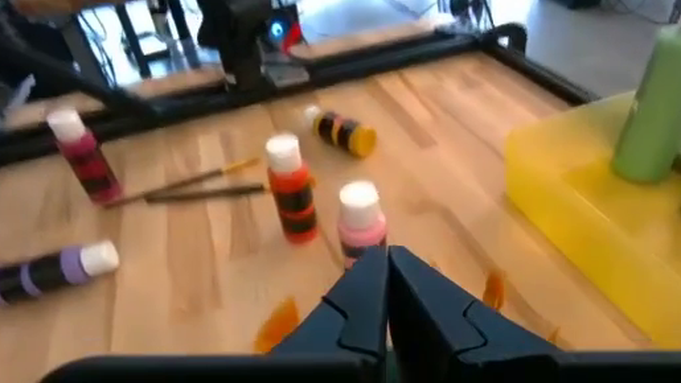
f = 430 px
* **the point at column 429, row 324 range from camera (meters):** 0.066
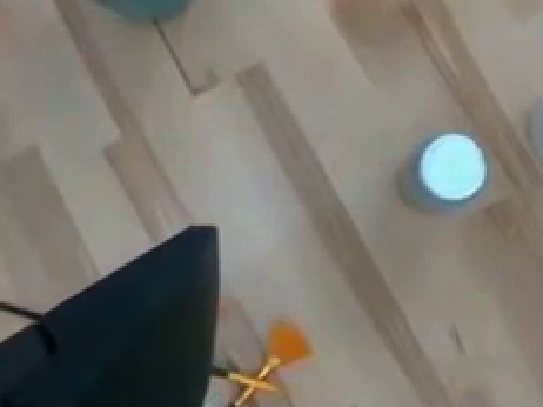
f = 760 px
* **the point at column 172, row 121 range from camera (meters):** 0.420
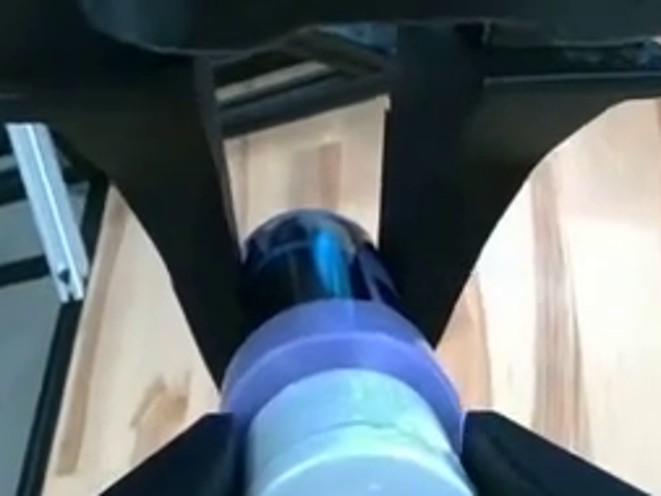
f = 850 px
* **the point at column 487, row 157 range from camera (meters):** 0.130
